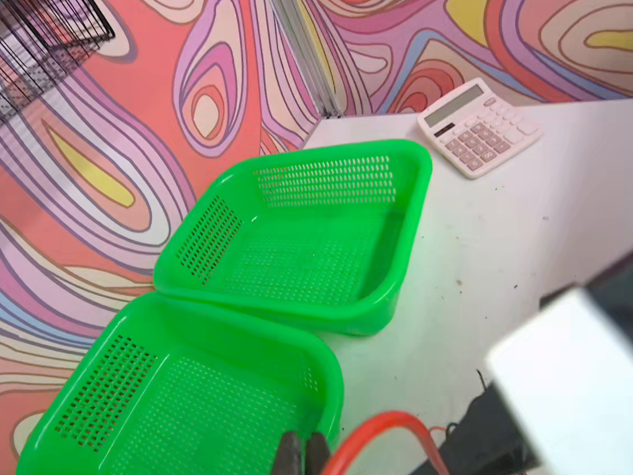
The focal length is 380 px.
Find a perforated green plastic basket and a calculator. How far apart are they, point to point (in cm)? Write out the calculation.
Perforated green plastic basket: at (291, 244), depth ≈ 61.8 cm
Calculator: at (473, 125), depth ≈ 57.9 cm
Difference in the image plane ≈ 32.4 cm
Depth difference = 61.8 - 57.9 = 3.9 cm
Distance = √(difference in the image plane² + depth difference²) = √(32.4² + 3.9²) = 32.6 cm
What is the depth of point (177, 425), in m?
0.50
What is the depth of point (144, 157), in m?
0.58
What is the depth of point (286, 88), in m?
0.79
